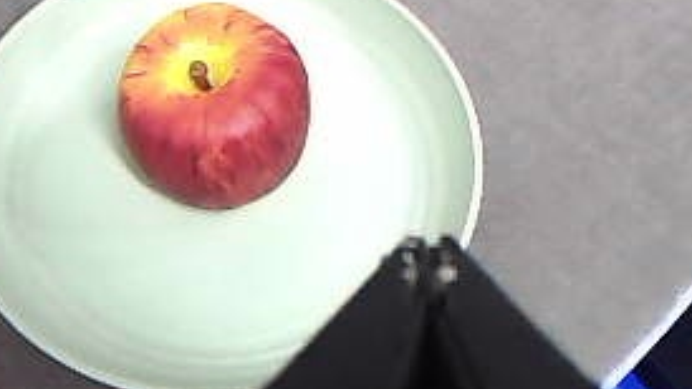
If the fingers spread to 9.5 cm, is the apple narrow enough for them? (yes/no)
Yes

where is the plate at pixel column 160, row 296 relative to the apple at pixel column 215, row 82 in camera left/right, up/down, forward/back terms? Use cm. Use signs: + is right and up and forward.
(-2.3, -8.1, 1.4)

